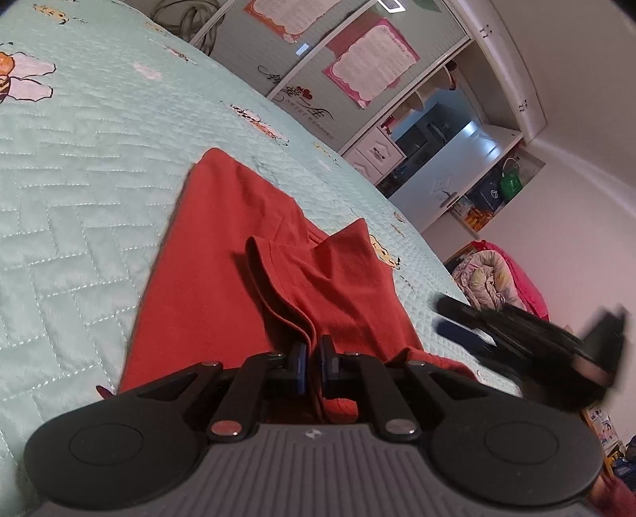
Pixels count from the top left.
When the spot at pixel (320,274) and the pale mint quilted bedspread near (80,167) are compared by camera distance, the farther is the spot at pixel (320,274).
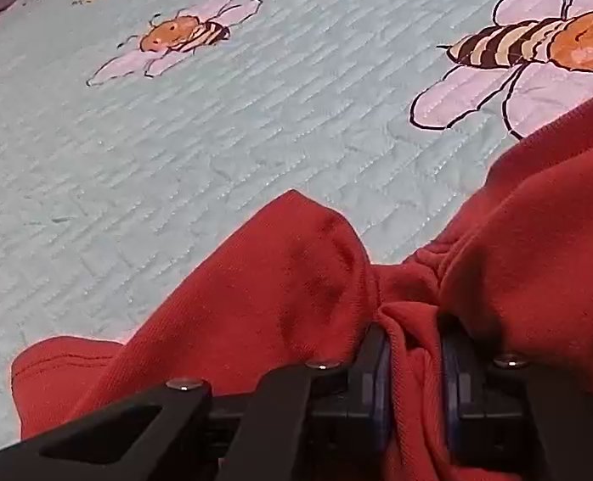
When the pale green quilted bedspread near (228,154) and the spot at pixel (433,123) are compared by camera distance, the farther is the pale green quilted bedspread near (228,154).
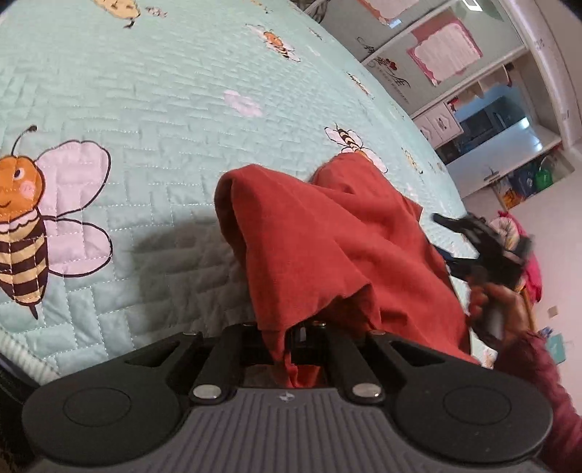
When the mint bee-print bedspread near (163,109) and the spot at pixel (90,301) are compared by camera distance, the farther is the mint bee-print bedspread near (163,109).
